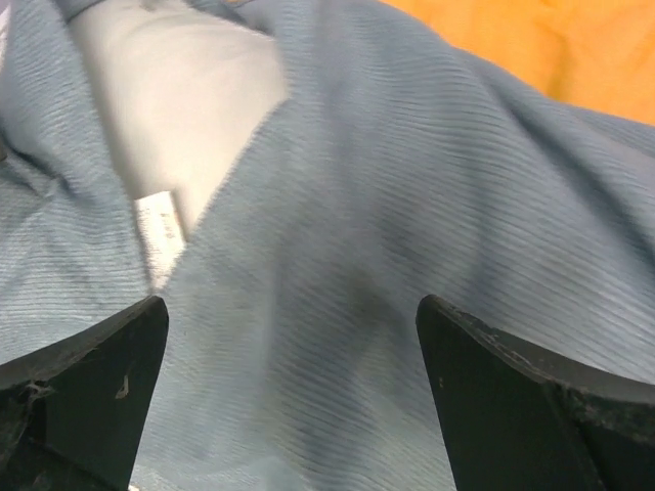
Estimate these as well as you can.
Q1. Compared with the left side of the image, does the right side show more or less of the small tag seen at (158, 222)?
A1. Less.

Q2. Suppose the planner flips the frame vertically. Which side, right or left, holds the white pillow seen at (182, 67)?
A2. Left.

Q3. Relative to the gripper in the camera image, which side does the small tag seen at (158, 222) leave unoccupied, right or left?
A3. Right.

